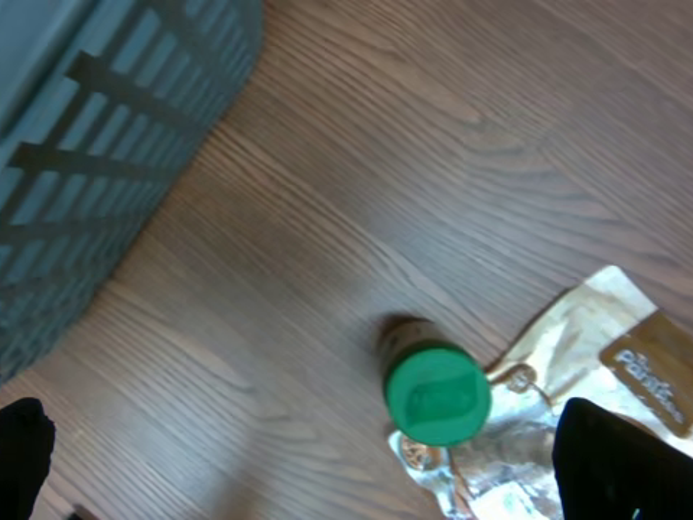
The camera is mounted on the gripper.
What gripper opening do I need for the green-lidded jar?
Options: 5.3 inches | 25.6 inches | 11.7 inches | 2.4 inches
Answer:
2.4 inches
Please tell me the depth of the green-lidded jar as seen from the camera.
Options: 11.9 inches | 18.4 inches | 28.6 inches
Answer:
11.9 inches
The green-lidded jar — real length?
Options: 3.8 inches | 16.5 inches | 7.9 inches | 34.1 inches
Answer:
3.8 inches
